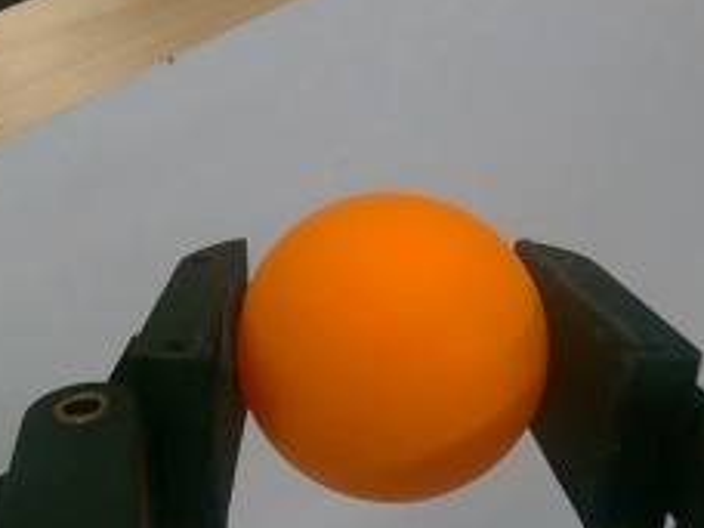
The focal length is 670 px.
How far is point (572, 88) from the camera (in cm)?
34.0
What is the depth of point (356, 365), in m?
0.082
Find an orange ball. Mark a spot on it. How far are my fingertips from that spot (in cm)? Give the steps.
Where the fingertips would meet: pixel (371, 299), depth ~ 11.2 cm
Orange ball: pixel (390, 350), depth ~ 8.1 cm
Forward = object depth - fingertip depth = 8.1 - 11.2 = -3.1 cm
Right of the fingertips ~ 0.0 cm
Down from the fingertips ~ 0.6 cm
Distance = sqrt(forward**2 + right**2 + down**2) = sqrt((-3.1)**2 + 0.0**2 + 0.6**2) = 3.2 cm
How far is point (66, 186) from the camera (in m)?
0.286
